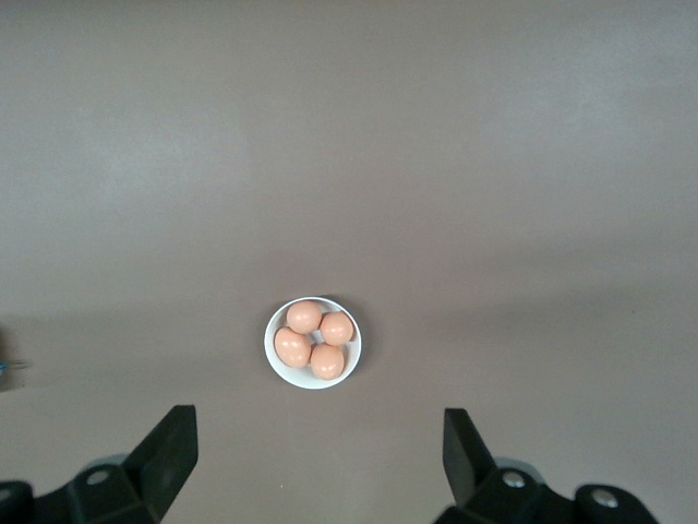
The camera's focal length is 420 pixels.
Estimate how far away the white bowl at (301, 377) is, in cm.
52.1
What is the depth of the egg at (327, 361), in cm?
50.4
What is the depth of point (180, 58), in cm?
50.0
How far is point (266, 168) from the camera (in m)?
0.52
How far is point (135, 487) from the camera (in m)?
0.11
